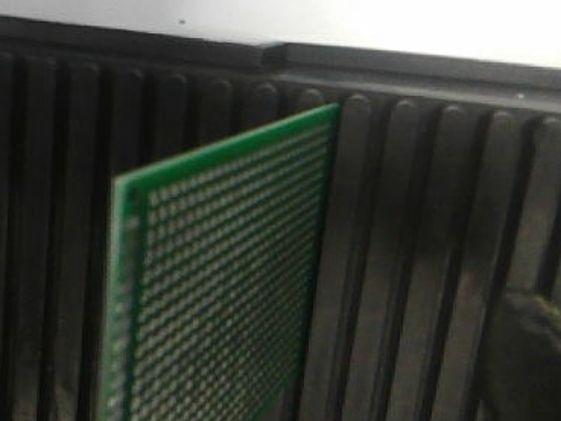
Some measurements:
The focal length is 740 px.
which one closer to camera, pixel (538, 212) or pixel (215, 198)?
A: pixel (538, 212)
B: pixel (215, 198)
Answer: B
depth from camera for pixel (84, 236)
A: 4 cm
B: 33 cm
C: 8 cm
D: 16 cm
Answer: D
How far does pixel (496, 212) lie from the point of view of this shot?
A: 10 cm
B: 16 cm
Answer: B
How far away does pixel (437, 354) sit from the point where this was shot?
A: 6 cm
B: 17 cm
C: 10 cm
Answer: B
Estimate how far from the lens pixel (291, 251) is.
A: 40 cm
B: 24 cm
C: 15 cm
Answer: C
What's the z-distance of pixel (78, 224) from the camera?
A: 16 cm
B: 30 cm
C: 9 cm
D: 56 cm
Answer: A
